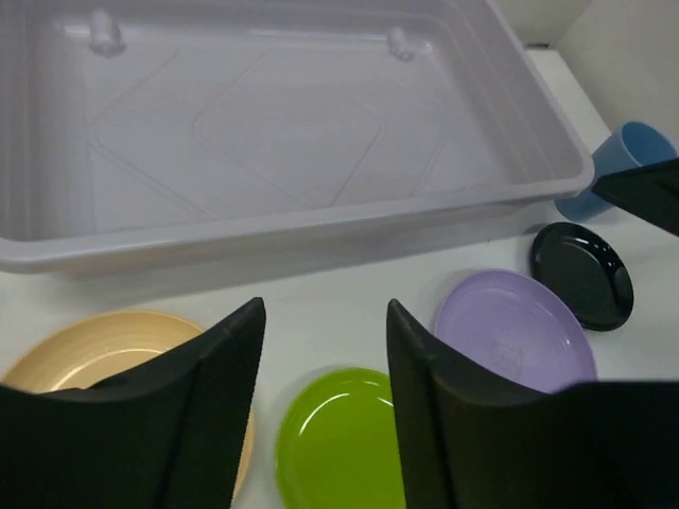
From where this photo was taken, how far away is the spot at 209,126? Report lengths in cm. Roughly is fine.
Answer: 48 centimetres
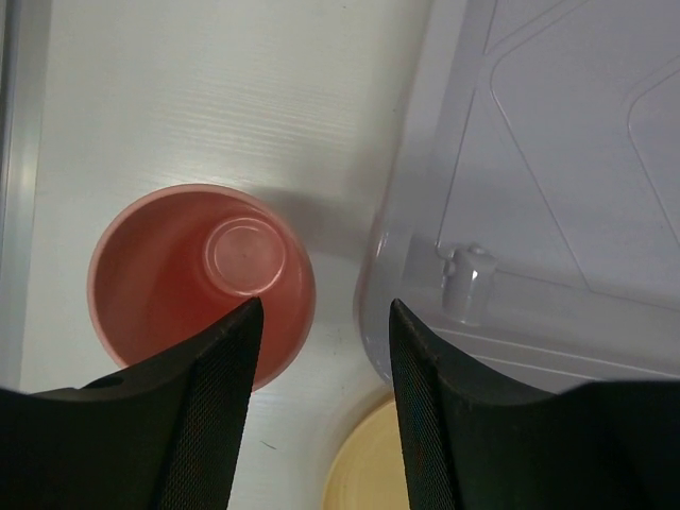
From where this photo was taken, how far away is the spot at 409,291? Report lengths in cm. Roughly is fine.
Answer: 30 centimetres
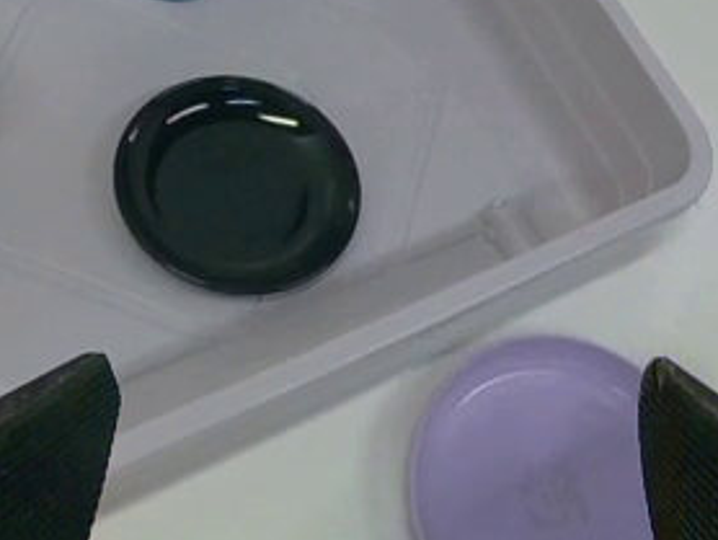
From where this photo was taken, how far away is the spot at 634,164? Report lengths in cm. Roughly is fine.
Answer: 66 centimetres
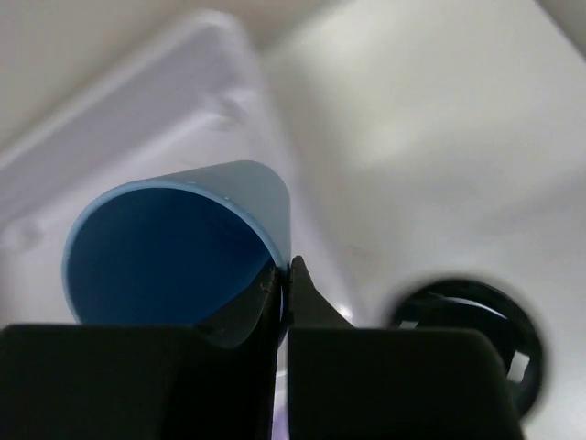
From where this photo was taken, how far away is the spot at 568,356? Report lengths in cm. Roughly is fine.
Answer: 33 centimetres
